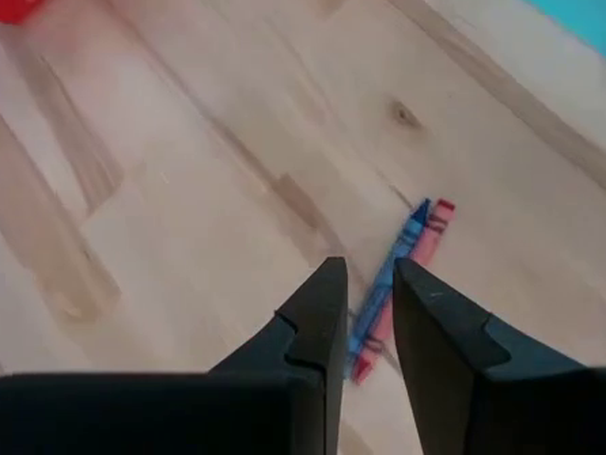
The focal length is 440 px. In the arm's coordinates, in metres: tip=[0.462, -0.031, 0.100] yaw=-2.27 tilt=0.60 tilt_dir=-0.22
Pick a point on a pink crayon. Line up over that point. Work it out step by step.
Pink crayon: at (442, 215)
Spot straight below the gripper: (422, 284)
Offset right in the picture: about 0.009 m
Offset up in the picture: about 0.031 m
Picture right, in the arm's axes = (cos(yaw), sin(yaw)) = (cos(-2.27), sin(-2.27)) = (-0.644, -0.765)
Picture up, in the arm's axes = (-sin(yaw), cos(yaw)) = (0.765, -0.644)
Move = offset right * picture right + offset up * picture up = 0.009 * (-0.644, -0.765) + 0.031 * (0.765, -0.644) = (0.018, -0.027) m
Target = tip + move = (0.462, -0.031) + (0.018, -0.027) = (0.480, -0.058) m
Length of the move = sqrt(0.018^2 + (-0.027)^2) = 0.032 m
Lined up to begin with (within 0.02 m)? 0.032 >= 0.02, so no
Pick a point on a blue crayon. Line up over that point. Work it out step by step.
Blue crayon: at (412, 230)
Spot straight below the gripper: (422, 284)
Offset right in the picture: about -0.004 m
Offset up in the picture: about 0.024 m
Picture right, in the arm's axes = (cos(yaw), sin(yaw)) = (cos(-2.27), sin(-2.27)) = (-0.644, -0.765)
Picture up, in the arm's axes = (-sin(yaw), cos(yaw)) = (0.765, -0.644)
Move = offset right * picture right + offset up * picture up = -0.004 * (-0.644, -0.765) + 0.024 * (0.765, -0.644) = (0.021, -0.012) m
Target = tip + move = (0.462, -0.031) + (0.021, -0.012) = (0.483, -0.043) m
Length of the move = sqrt(0.021^2 + (-0.012)^2) = 0.024 m
Lined up to begin with (within 0.02 m)? 0.024 >= 0.02, so no
